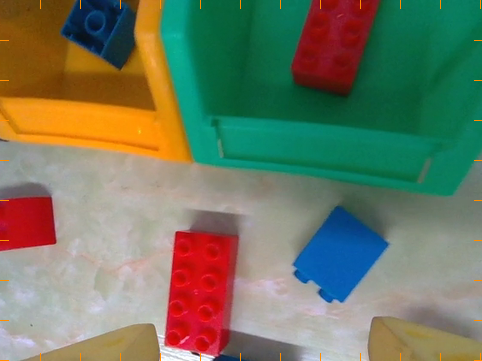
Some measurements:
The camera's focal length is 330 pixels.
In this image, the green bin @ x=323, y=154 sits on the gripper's right.
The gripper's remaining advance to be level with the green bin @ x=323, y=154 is 7.4 cm.
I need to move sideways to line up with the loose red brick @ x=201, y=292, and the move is 3.1 cm left.
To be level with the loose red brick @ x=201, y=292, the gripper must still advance 7.2 cm.
